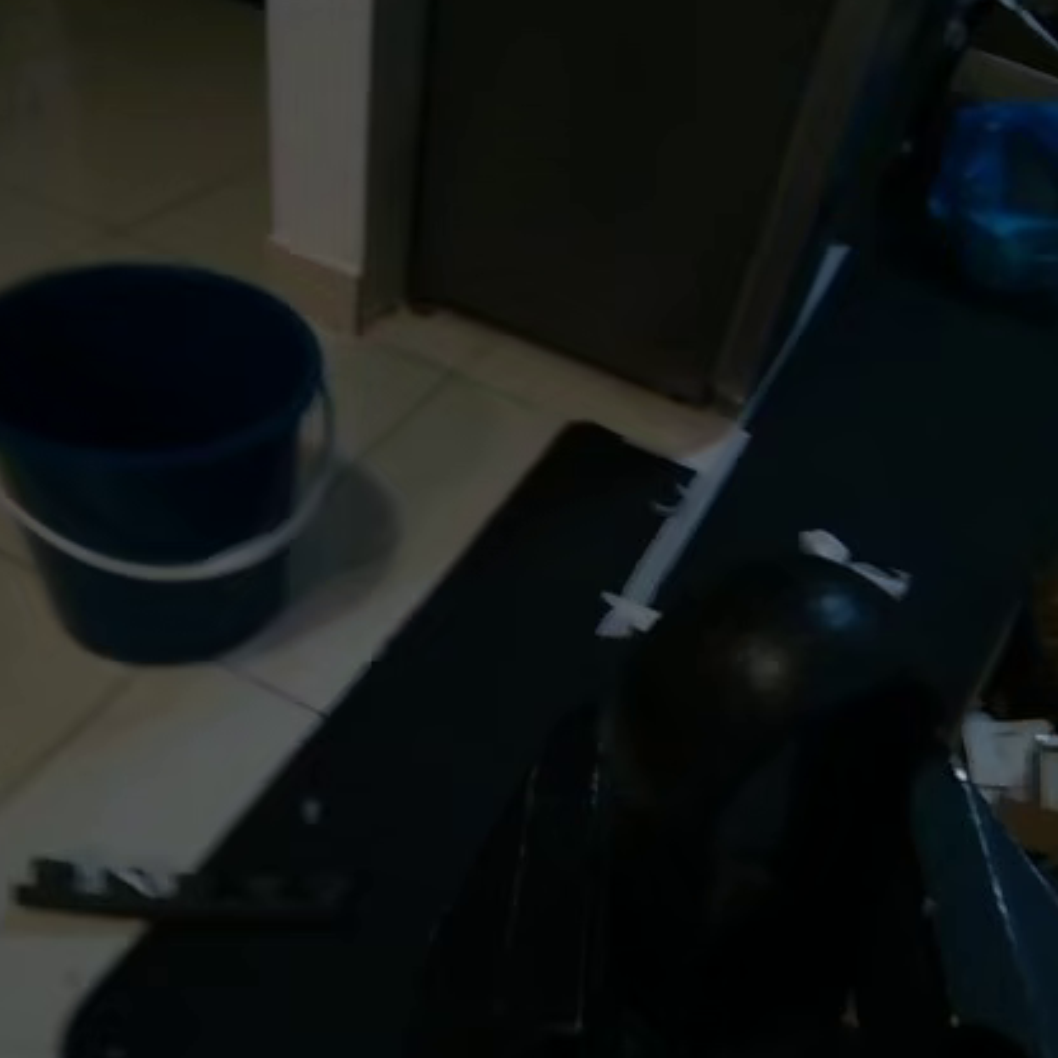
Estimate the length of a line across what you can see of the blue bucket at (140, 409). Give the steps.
Real size ~ 32.7 cm
Edges: (114, 265), (187, 660)
Apparent size = sqrt((187 - 114)**2 + (660 - 265)**2) = 402 px
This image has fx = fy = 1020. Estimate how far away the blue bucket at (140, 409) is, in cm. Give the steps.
Distance from the camera = focal length * real size / apparent size = 1020 * 32.7 / 402 = 83.0 cm
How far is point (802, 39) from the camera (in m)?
0.96
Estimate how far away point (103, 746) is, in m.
0.79
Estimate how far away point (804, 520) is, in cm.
113.9
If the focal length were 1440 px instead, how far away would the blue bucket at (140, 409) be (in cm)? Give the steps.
Distance from the camera = focal length * real size / apparent size = 1440 * 32.7 / 402 = 117.1 cm
